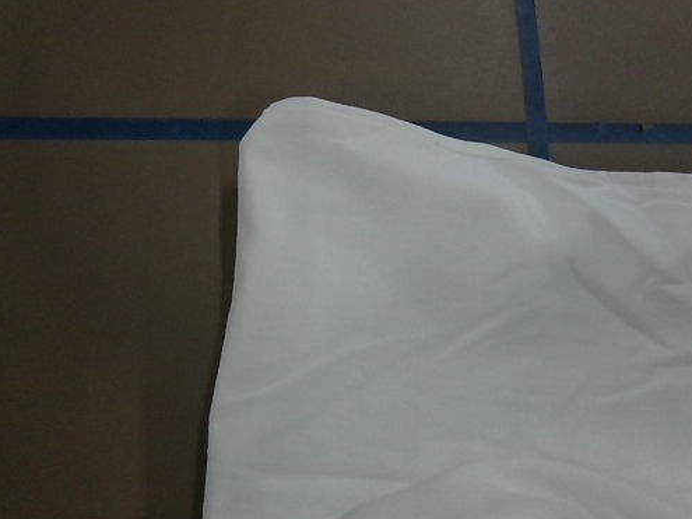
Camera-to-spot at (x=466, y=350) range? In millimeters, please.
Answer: 277
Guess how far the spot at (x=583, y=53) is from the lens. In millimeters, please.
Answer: 307
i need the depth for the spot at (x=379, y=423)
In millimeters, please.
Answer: 268
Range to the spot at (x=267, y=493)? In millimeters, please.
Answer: 261
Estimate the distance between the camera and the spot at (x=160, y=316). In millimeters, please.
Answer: 272
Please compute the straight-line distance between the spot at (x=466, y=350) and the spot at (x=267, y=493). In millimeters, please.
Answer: 100
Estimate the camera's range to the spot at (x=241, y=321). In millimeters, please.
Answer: 268
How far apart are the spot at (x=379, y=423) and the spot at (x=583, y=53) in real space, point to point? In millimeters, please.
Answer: 197
